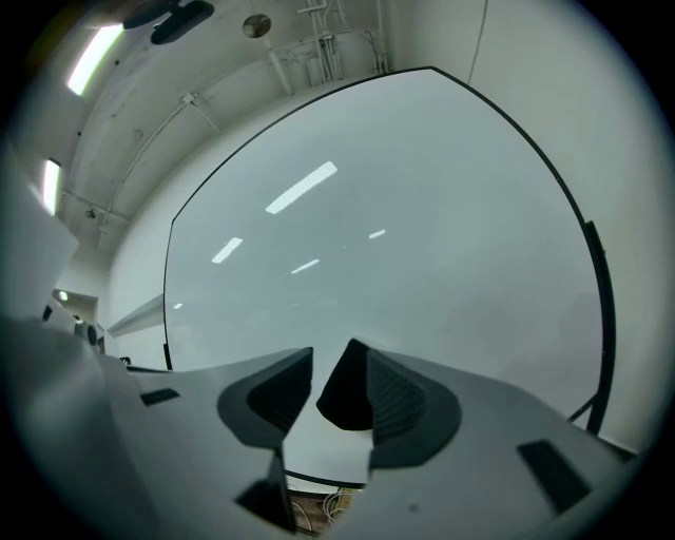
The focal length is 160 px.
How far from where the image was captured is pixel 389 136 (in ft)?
0.732

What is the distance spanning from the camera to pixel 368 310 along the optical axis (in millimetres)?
186

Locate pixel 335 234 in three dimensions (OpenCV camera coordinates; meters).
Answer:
(-0.005, -0.049, 0.219)

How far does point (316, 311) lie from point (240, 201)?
12.29 inches

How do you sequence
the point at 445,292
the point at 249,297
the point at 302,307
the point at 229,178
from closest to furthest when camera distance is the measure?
the point at 445,292
the point at 302,307
the point at 249,297
the point at 229,178

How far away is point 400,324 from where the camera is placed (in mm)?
171

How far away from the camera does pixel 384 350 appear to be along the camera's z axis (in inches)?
6.70

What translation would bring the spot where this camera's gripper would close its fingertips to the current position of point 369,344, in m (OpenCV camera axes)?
(0.043, 0.036, 0.070)

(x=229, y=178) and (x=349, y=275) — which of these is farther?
(x=229, y=178)

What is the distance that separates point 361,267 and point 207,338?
1.222ft

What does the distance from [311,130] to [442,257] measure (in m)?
0.380

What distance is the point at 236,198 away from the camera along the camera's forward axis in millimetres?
329

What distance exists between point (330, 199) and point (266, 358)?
26.8 cm

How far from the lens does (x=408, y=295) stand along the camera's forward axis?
0.174 m

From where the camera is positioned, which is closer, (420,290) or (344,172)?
(420,290)

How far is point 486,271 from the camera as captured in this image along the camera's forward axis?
14.7 centimetres

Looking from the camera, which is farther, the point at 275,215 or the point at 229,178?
the point at 229,178

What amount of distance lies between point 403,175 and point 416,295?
6.72 inches

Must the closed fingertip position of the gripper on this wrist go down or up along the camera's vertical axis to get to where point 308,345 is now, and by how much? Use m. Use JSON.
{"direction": "down", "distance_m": 0.049}

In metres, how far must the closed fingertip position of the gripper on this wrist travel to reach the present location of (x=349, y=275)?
0.107

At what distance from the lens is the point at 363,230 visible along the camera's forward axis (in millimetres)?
207

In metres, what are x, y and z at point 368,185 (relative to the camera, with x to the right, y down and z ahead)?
(0.043, -0.126, 0.218)

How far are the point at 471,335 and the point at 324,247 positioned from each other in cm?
21.7

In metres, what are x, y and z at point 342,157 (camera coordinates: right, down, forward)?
(0.005, -0.197, 0.245)

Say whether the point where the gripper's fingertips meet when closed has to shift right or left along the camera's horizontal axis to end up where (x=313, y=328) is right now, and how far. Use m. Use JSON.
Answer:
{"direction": "left", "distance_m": 0.027}

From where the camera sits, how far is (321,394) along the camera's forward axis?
17.8cm

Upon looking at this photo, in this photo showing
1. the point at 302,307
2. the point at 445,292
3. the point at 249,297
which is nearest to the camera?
the point at 445,292
